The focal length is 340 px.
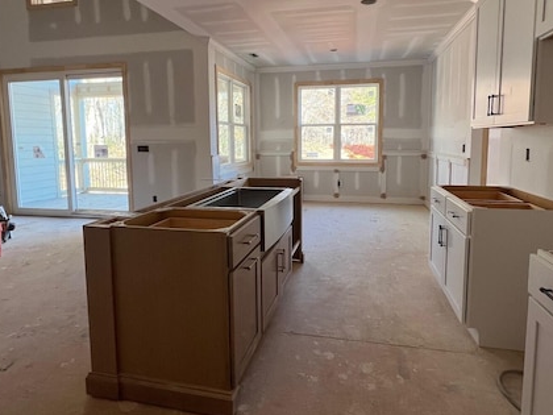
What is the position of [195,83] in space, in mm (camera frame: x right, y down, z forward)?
(-1150, -1795, 4696)

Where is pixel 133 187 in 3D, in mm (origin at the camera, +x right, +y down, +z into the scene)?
(-2180, -343, 5258)

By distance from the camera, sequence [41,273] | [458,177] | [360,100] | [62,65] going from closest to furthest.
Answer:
[41,273], [458,177], [62,65], [360,100]

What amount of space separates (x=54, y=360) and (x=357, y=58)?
5.62m

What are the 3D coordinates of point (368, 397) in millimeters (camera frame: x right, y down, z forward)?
(463, 929, 1806)

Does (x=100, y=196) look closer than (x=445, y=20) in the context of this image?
No

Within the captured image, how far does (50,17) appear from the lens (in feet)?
16.2

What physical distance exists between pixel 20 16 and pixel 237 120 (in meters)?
3.67

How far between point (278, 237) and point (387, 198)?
4401 millimetres

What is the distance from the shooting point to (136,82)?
16.0 ft

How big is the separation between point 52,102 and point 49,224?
10.3 feet

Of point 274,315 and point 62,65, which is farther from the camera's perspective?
point 62,65

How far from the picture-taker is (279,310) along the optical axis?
2.65 metres

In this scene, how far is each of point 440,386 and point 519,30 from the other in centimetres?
219

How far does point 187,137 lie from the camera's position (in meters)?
4.91

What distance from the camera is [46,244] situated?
4.27 metres

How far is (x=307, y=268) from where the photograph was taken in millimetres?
3402

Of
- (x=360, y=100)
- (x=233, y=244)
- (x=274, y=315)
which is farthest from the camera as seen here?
(x=360, y=100)

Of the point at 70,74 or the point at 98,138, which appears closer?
the point at 70,74

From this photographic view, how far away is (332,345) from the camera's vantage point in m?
2.22

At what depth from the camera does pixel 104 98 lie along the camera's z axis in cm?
702

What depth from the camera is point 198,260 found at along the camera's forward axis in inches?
63.6

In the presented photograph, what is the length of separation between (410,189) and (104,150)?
6.17m
